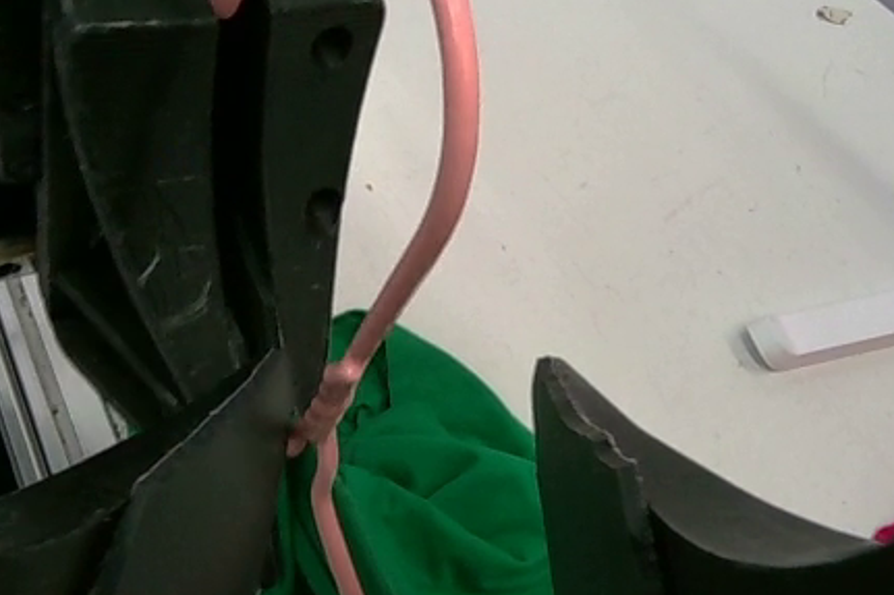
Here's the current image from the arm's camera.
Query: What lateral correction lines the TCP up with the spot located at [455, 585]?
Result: I'd say 0.4 inches right.
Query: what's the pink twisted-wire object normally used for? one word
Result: hanging
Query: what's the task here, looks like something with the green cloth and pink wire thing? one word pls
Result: hanging
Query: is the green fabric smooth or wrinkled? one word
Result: wrinkled
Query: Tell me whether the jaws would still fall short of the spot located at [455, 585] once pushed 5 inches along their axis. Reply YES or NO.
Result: NO
